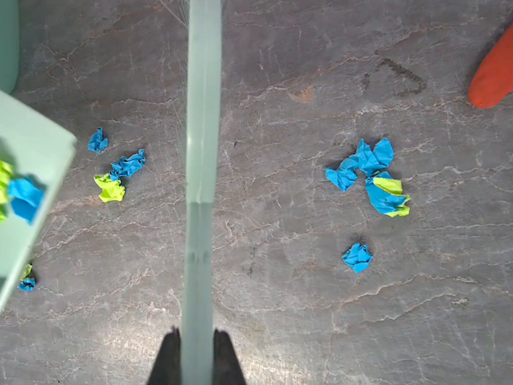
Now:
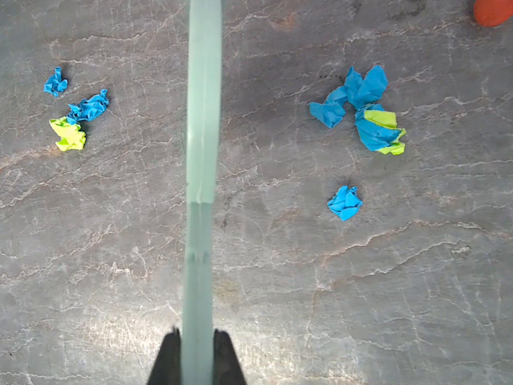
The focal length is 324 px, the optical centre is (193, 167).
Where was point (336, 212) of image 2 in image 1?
[350, 265]
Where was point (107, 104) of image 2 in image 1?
[144, 161]
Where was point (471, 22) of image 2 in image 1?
[466, 101]
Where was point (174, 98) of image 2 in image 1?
hidden
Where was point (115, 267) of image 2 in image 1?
[152, 307]
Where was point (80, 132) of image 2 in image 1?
[120, 186]
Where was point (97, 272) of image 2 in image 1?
[136, 310]
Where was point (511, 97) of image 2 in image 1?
[502, 169]
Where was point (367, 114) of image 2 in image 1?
[376, 181]
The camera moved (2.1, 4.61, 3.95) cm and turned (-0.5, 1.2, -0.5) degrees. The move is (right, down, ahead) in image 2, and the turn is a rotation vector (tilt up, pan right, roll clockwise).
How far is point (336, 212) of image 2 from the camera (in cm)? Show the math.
Match in image 1: (350, 265)
Lens distortion: small, but non-square pixels can throw off triangulation
Depth ~ 24.3 cm
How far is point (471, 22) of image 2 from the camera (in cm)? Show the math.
Match in image 1: (466, 101)
Lens distortion: small, but non-square pixels can throw off triangulation
Depth ~ 23.2 cm
